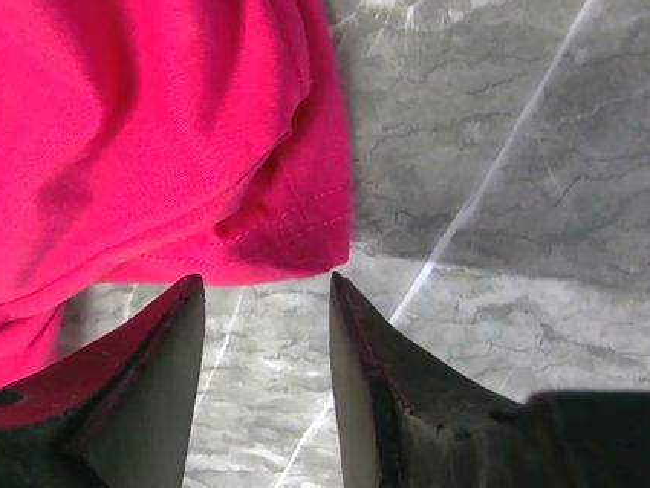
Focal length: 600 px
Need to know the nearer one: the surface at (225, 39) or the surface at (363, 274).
the surface at (225, 39)
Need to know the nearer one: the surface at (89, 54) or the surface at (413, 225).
the surface at (89, 54)
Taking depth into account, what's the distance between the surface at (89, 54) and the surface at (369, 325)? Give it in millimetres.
74 mm
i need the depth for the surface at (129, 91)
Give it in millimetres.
123 mm
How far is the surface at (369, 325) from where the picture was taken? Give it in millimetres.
110 mm
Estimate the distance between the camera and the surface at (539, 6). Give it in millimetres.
122 mm
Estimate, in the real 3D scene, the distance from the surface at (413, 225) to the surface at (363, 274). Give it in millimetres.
22 mm
